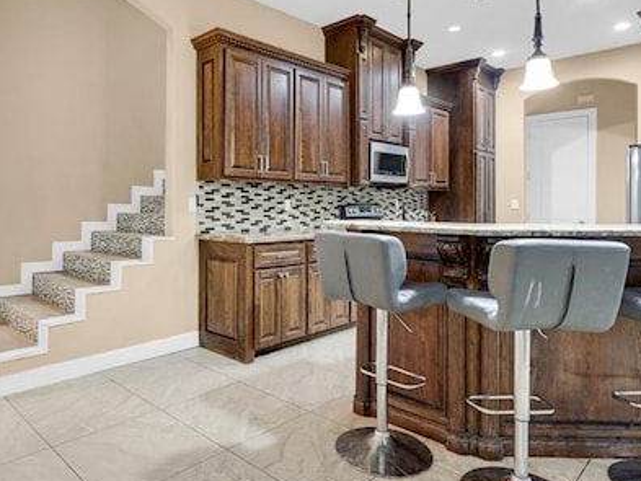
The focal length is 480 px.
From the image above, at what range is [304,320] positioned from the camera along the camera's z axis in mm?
4018

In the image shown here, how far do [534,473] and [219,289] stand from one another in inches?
91.4

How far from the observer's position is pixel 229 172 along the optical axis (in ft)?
12.0

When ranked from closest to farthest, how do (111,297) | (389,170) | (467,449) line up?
(467,449)
(111,297)
(389,170)

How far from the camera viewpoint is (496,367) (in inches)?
94.3

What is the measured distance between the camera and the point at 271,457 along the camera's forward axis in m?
2.31

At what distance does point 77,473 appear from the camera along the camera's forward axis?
208 centimetres

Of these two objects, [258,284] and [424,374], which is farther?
[258,284]

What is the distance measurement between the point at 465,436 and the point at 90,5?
442cm

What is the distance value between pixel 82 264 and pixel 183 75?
69.1 inches

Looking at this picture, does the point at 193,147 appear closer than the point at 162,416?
No

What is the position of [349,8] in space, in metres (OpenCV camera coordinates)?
(0.27, -2.25, 4.50)

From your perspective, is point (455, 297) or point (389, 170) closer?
point (455, 297)

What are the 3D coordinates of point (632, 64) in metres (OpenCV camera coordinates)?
(3.58, -2.08, 5.90)

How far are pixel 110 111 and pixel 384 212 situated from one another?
10.8ft

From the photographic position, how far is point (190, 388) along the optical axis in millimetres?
3073

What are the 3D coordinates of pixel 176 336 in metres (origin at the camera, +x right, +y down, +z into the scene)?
(-1.16, 0.76, 3.76)

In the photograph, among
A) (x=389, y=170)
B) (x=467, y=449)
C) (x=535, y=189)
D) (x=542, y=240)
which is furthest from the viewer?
(x=535, y=189)

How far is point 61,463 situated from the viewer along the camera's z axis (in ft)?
7.03

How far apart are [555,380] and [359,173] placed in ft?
9.28

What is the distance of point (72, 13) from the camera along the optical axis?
386 cm

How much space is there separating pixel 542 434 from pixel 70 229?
3.78m

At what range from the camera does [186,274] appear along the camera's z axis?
3.79 meters
